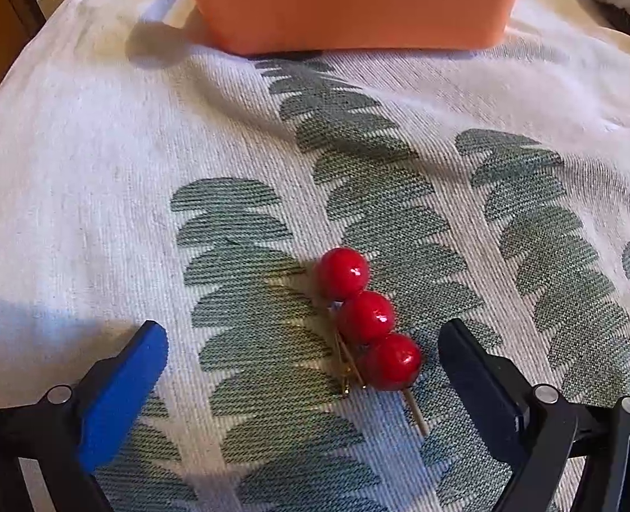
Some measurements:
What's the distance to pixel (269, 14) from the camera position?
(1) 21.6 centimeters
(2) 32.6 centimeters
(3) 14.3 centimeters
3
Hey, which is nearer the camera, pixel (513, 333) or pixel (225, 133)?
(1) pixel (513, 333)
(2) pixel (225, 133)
1
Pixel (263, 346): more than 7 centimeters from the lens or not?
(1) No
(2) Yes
2
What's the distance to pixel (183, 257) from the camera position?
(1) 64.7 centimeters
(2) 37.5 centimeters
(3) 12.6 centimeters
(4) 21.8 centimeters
3
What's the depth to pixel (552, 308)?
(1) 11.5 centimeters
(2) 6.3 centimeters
1
